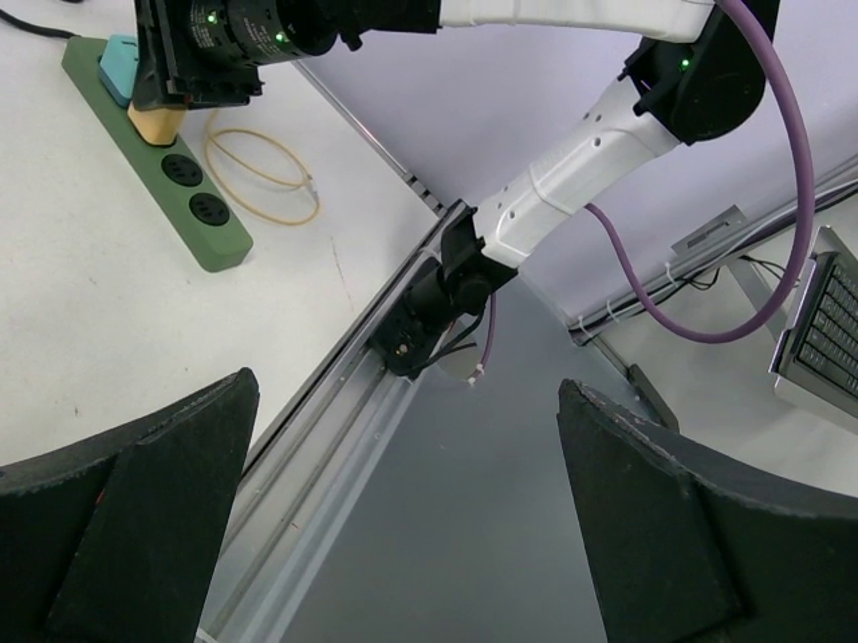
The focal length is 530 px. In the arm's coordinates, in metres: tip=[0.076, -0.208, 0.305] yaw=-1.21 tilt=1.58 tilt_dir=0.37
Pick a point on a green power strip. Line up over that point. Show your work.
Green power strip: pixel (212, 233)
Going straight down, the gripper lands at: (118, 585)
Gap right in the picture ≈ -0.033 m, after correcting for the viewing angle (in raw pixels, the point is right of the landing spot)
Gap up in the picture ≈ 0.279 m
Picture right, in the arm's axes = (cos(yaw), sin(yaw)) = (cos(-1.21), sin(-1.21)) = (0.353, -0.936)
Picture up, in the arm's axes = (-sin(yaw), cos(yaw)) = (0.936, 0.353)
Move = gap right · picture right + gap up · picture up = -0.033 · (0.353, -0.936) + 0.279 · (0.936, 0.353) = (0.249, 0.129) m
Goal = tip + move = (0.076, -0.208) + (0.249, 0.129) = (0.325, -0.079) m
Length of the move = √(0.249² + 0.129²) = 0.280 m
Lined up to begin with (within 0.02 m)? 0.280 ≥ 0.02, so no
